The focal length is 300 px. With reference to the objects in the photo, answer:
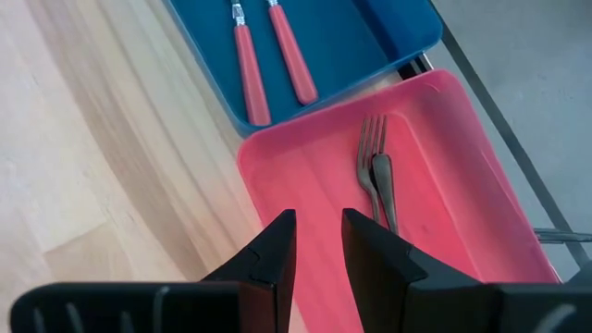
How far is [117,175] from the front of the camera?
23.1 centimetres

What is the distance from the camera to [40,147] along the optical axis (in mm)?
223

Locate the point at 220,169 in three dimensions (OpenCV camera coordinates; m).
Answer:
(-0.060, 0.000, 0.248)

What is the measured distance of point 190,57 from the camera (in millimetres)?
259

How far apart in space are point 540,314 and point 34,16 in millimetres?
343

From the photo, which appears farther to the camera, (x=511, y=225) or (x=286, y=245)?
(x=511, y=225)

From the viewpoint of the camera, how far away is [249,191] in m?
0.249

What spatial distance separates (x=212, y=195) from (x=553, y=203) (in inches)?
64.94

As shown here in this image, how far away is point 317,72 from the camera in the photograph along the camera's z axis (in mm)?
282

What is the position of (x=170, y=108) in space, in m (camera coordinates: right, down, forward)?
(-0.102, -0.050, 0.248)

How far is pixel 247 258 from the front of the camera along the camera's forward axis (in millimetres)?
68

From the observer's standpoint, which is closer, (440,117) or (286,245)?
(286,245)

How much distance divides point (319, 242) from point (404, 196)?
0.092 meters

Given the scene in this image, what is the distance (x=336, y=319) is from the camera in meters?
0.249

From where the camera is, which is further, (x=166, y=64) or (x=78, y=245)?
(x=166, y=64)

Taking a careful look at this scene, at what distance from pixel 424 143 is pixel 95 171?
28.5 centimetres

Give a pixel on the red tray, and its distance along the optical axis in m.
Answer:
[444,213], 0.284 m

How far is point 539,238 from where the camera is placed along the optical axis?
0.941ft
